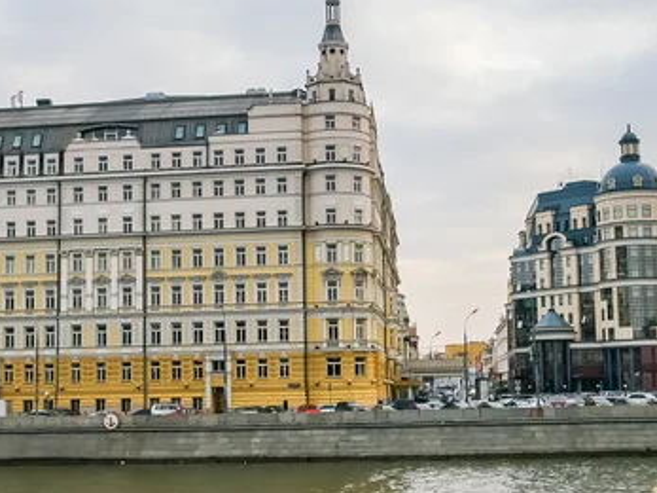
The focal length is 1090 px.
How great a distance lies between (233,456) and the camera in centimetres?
6880

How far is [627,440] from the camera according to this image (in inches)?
2571

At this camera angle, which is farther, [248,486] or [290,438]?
[290,438]

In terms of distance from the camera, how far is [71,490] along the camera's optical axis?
5565 centimetres

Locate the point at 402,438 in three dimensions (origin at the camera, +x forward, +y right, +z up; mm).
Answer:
(67569, 4606, -11981)

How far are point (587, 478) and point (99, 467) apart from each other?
31522mm

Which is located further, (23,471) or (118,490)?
(23,471)

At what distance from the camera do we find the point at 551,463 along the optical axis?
6218 cm

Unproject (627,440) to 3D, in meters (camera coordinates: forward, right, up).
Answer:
(65.32, 18.18, -11.81)

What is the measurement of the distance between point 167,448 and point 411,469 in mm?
17155

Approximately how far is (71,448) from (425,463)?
2328 cm

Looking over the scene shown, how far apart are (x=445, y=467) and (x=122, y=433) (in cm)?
2171

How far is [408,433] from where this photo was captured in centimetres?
6756

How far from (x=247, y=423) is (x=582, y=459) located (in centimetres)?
2091

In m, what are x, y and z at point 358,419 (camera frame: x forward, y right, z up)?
(68.39, 1.91, -10.91)

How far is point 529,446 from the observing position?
66.1m

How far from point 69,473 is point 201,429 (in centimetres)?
867

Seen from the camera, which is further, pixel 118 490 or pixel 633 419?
pixel 633 419

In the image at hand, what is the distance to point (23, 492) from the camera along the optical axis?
2173 inches

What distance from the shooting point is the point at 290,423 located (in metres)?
68.6

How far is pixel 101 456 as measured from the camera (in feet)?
231
